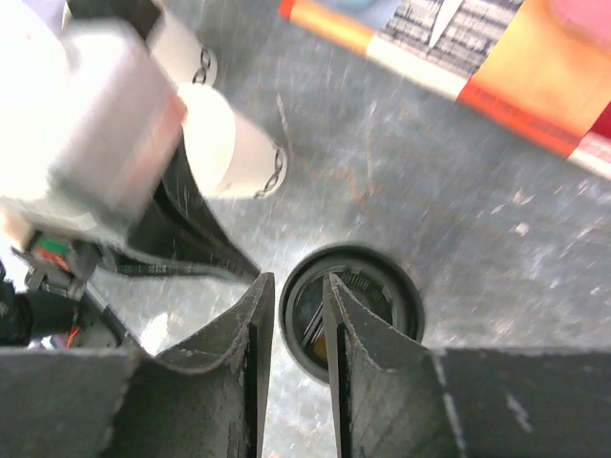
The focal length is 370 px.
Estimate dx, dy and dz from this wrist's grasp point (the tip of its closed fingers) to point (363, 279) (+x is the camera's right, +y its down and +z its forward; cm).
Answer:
(3.7, 0.9, 7.3)

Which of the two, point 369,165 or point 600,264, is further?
point 369,165

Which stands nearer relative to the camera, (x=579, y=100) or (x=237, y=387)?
(x=237, y=387)

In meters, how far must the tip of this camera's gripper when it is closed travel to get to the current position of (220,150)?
0.162

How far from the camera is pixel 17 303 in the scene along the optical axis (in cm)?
42.7

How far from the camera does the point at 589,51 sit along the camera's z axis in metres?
0.269

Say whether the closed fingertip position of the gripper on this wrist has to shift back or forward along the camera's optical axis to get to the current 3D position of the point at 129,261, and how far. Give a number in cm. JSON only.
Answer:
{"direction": "forward", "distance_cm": 4.2}

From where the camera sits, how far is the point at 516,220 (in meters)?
0.290

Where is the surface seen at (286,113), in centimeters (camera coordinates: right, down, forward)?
(-1.7, -11.8, 37.8)

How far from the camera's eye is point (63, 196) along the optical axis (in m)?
0.071

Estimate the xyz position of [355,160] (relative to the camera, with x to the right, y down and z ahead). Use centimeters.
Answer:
(4.8, -6.4, 34.6)

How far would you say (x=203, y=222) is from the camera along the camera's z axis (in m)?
0.181

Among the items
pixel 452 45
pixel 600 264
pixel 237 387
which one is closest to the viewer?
pixel 237 387

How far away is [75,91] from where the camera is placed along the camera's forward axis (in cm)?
7.0

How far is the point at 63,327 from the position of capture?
1.536 ft

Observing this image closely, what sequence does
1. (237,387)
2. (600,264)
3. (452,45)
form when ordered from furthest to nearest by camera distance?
1. (452,45)
2. (600,264)
3. (237,387)

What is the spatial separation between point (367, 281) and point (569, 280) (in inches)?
6.62

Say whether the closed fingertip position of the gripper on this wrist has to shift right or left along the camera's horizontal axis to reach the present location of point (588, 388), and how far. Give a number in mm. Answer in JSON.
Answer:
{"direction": "right", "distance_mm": 26}

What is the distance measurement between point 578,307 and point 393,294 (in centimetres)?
16.1

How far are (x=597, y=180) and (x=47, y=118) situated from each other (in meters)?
0.329

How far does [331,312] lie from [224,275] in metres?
0.111

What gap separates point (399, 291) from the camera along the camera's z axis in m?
0.215

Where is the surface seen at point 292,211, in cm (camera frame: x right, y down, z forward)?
(-1.1, -1.8, 37.2)

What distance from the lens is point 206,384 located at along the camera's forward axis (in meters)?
0.048

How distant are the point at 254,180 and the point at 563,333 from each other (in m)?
0.269

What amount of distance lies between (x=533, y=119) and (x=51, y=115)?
0.308 m

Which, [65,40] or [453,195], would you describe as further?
[453,195]
